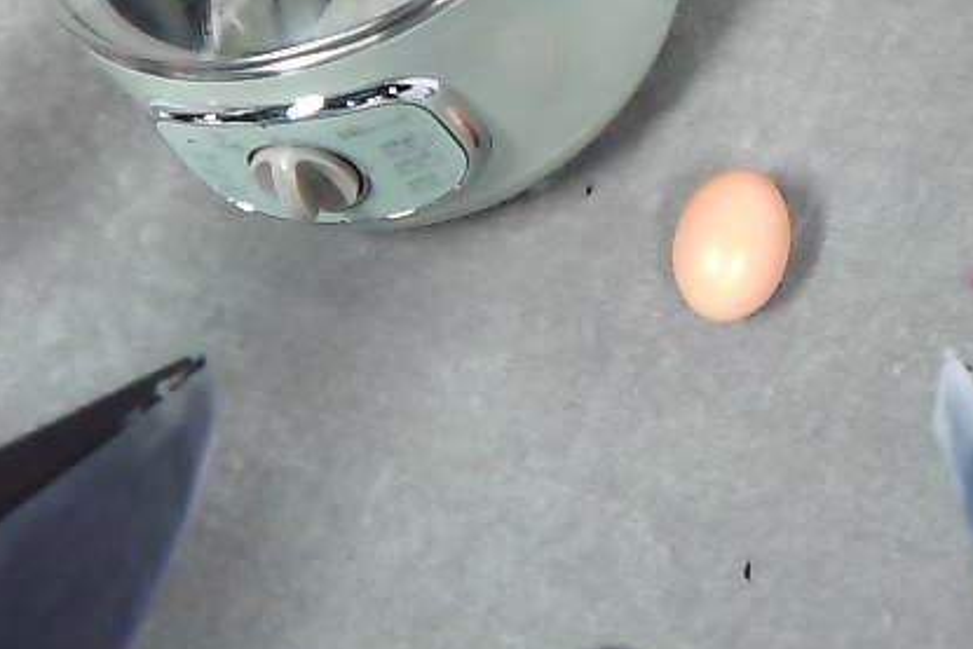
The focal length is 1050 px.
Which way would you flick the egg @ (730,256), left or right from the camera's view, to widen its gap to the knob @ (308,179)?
right
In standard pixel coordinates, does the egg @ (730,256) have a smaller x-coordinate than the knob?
no
